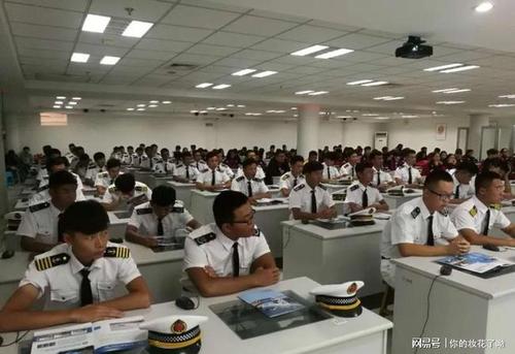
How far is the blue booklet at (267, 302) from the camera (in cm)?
196.3
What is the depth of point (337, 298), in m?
1.87
